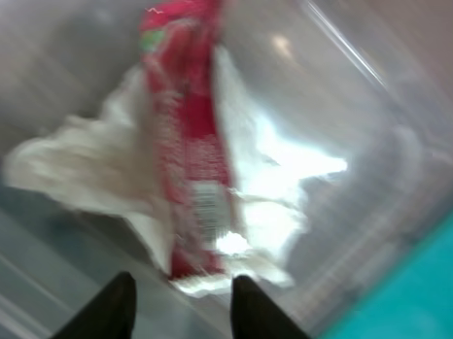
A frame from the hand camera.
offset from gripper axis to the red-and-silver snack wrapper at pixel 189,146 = Right 3 mm; up 23 mm.
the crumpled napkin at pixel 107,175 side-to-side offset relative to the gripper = Left 33 mm.
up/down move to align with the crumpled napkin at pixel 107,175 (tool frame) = Up 12 mm.
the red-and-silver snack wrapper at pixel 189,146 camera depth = 139 mm.
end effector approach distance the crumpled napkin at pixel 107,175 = 52 mm.
